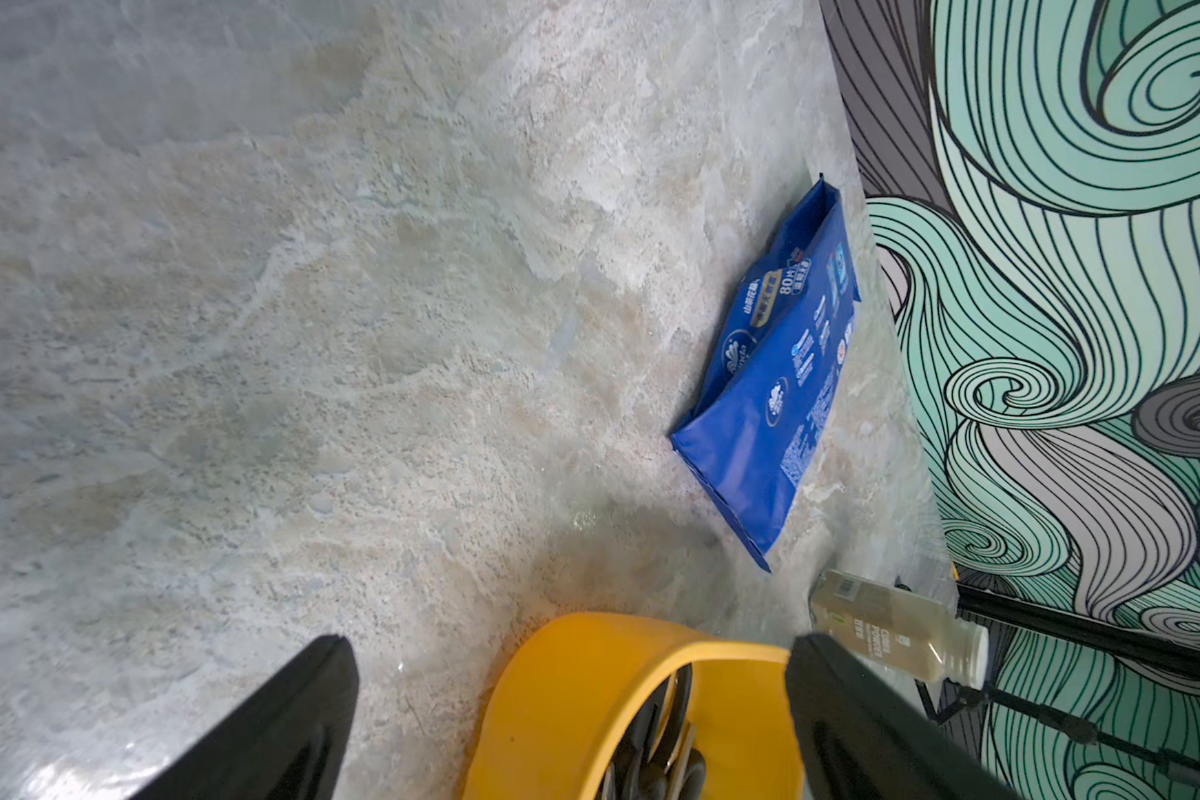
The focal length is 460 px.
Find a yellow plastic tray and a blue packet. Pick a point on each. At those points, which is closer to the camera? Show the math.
Yellow plastic tray: pixel (574, 687), depth ≈ 15.2 cm
Blue packet: pixel (748, 434), depth ≈ 25.6 cm
Depths: 15.2 < 25.6
Answer: yellow plastic tray
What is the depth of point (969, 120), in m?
0.38
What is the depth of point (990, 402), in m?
0.56
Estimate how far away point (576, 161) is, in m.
0.20
